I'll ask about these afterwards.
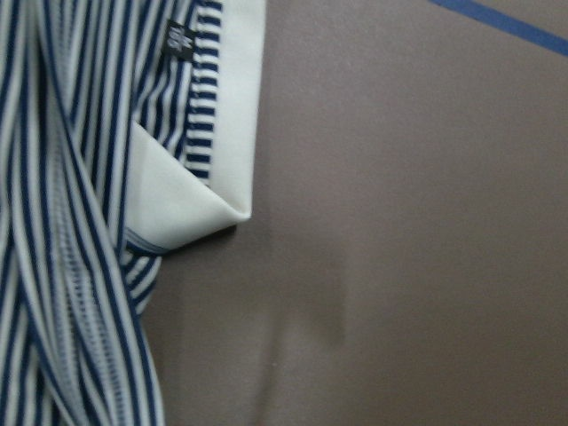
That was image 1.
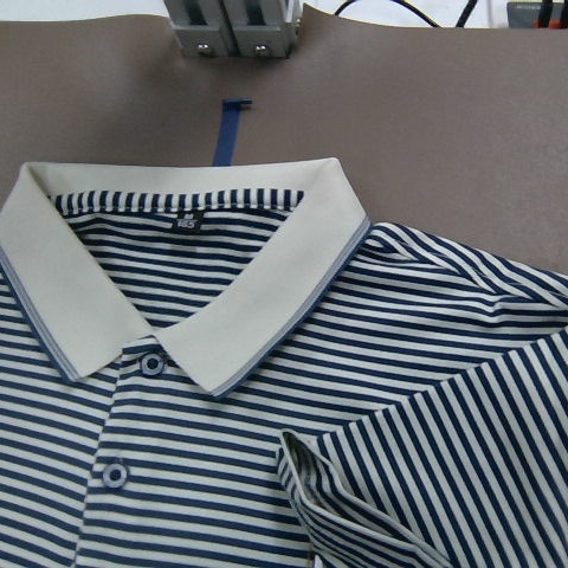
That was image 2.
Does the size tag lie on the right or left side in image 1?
left
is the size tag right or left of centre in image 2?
left
